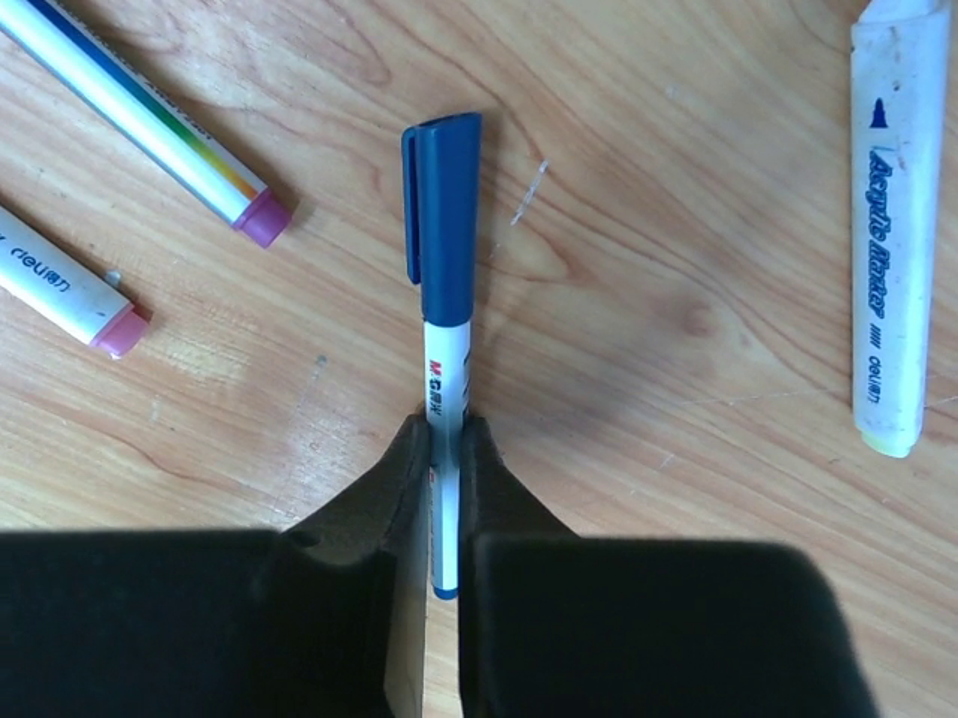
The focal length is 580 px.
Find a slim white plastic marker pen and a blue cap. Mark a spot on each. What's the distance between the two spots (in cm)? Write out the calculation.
Slim white plastic marker pen: pixel (900, 36), depth ~ 8.8 cm
Blue cap: pixel (440, 148), depth ~ 10.1 cm
Gap in the image plane ~ 7.2 cm
Depth gap = 10.1 - 8.8 = 1.3 cm
Straight-line distance = sqrt(gap in the image plane**2 + depth gap**2) = sqrt(7.2**2 + 1.3**2) = 7.3 cm
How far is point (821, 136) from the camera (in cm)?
10.4
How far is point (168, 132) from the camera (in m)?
0.104
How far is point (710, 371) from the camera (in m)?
0.135
